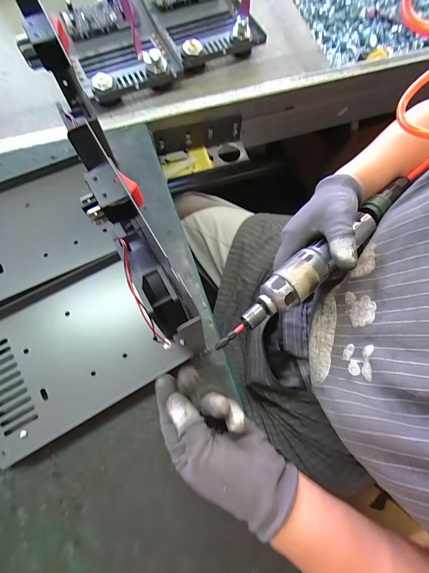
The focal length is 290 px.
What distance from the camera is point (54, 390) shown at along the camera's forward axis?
30.9 cm

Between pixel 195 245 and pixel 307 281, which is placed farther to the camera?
pixel 195 245

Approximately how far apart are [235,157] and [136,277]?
0.421 meters

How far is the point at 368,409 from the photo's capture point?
0.749 ft

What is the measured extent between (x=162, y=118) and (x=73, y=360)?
1.205 feet

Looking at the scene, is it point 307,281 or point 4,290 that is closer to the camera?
point 307,281

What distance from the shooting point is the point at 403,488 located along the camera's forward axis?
0.638 feet

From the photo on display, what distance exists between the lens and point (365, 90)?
51.4 cm

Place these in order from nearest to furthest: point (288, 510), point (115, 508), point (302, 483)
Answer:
point (288, 510), point (302, 483), point (115, 508)

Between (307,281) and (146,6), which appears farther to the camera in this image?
(146,6)

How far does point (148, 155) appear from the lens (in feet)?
1.360

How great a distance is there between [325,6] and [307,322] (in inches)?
27.61

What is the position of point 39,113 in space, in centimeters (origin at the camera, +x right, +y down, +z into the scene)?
(-26.1, -25.8, 45.1)

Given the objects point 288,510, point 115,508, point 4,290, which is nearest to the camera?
point 288,510

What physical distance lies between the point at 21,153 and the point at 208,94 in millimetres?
284

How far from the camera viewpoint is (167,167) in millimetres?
495

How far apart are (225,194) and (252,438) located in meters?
0.780

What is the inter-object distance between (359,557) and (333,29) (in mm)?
870

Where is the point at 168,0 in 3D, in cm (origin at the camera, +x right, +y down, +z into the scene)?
(-7.2, -46.1, 48.1)

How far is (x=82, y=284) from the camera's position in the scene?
0.335m

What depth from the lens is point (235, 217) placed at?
0.562 m

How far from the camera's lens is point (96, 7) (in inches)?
18.37

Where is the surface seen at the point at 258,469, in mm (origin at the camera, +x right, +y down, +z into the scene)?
(38, 154, 237)
